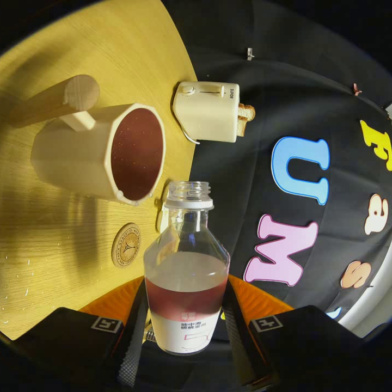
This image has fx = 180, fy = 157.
does the bottle at (187, 271) exceed 6 centimeters in distance from the camera
(Y/N)
Y.
how far the surface at (286, 164) from the coaster at (126, 245)
(in centimetres)
It comes to 70.6 centimeters.
Checking: how far is the surface at (298, 234) from my camera right now? (in centimetres)
Somewhere near 66.5 centimeters.
Would you say the coaster at (126, 245) is behind the surface at (96, 98), depth-wise, from the camera's view? (Y/N)
Y.
In terms of distance from the camera, by what margin does the surface at (336, 232) exceed the surface at (172, 256)? (in centimetres)
Depth difference is 53.4 centimeters.
Is the surface at (211, 280) less than 20 centimeters away from where the picture was taken? (Y/N)
Y.
Looking at this photo, what's the depth of the surface at (243, 324)? (in centimetres)
6.7 centimeters from the camera.
